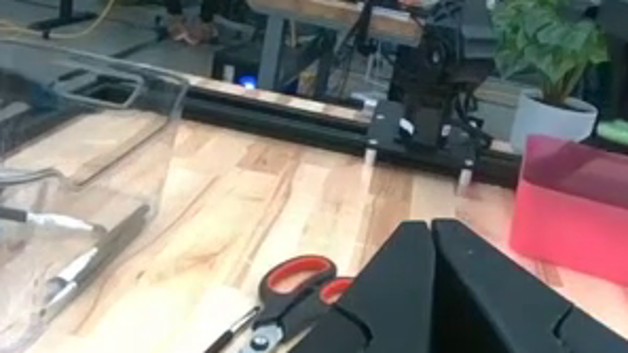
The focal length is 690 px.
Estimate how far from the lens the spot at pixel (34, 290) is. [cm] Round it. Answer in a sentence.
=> Its depth is about 39 centimeters.
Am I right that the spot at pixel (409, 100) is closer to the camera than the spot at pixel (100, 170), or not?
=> no
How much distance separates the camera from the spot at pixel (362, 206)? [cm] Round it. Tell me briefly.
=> About 67 centimeters from the camera.
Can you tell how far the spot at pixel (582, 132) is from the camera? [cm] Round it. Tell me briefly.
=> Around 80 centimeters.
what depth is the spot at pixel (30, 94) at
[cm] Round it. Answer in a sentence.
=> The spot at pixel (30, 94) sits about 69 centimeters away.
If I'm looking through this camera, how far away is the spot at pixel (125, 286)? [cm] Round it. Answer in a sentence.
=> The spot at pixel (125, 286) sits about 47 centimeters away.
